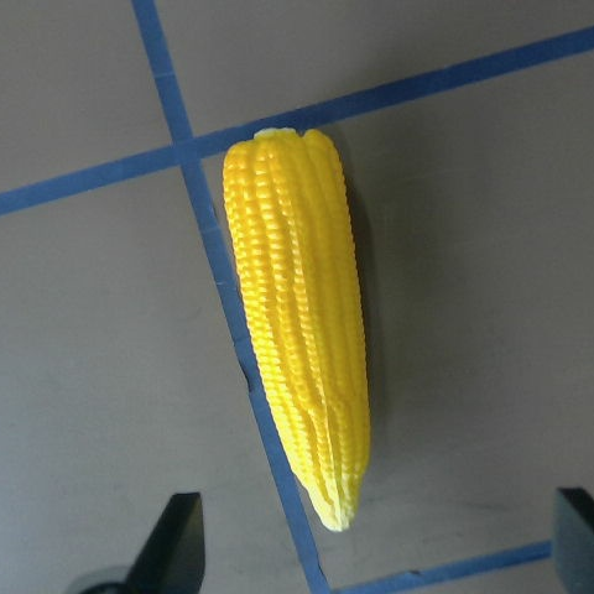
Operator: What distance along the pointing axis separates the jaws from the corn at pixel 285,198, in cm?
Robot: About 6.9 centimetres.
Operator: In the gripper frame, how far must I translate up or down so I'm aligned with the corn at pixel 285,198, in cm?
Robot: Up by 8.9 centimetres.
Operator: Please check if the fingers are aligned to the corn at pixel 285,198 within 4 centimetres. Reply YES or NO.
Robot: NO
